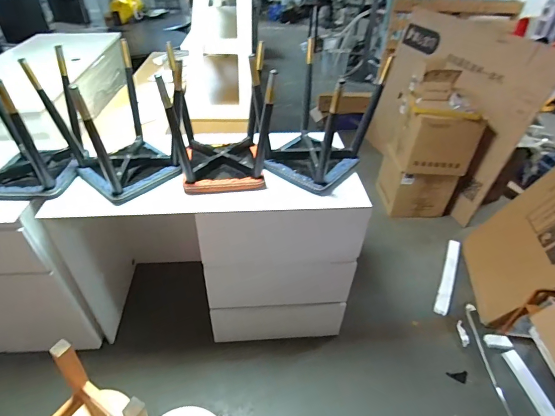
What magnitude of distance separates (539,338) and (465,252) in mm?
771

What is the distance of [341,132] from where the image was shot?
1.574 meters

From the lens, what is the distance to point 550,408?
4.870 ft

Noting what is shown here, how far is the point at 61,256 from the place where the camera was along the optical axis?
4.014 ft

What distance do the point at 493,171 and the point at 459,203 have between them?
11.21 inches

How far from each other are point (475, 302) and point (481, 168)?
86.3cm

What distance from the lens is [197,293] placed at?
5.734 ft

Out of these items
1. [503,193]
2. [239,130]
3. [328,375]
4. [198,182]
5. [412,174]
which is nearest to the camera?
[198,182]

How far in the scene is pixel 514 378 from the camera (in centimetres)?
159.2

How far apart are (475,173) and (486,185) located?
0.459ft

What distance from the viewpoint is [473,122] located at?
2.051 metres

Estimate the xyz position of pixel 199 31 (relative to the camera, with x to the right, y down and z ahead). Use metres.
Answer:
(-0.374, -0.839, 1.586)

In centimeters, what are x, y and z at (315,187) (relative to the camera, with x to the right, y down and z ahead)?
(13.4, -7.5, 122.6)

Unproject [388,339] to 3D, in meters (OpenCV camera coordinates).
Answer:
(0.516, 0.613, 1.613)

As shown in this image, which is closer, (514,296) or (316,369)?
(316,369)

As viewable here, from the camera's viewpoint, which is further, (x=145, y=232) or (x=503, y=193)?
(x=503, y=193)

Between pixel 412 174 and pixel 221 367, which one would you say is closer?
pixel 221 367

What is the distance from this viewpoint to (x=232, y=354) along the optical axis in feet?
5.262

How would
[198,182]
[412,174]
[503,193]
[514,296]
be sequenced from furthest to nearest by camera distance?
[503,193], [412,174], [514,296], [198,182]

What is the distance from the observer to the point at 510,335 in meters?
1.688

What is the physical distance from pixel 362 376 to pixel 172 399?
0.833 metres

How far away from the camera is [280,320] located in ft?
5.320

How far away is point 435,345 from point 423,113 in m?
1.315
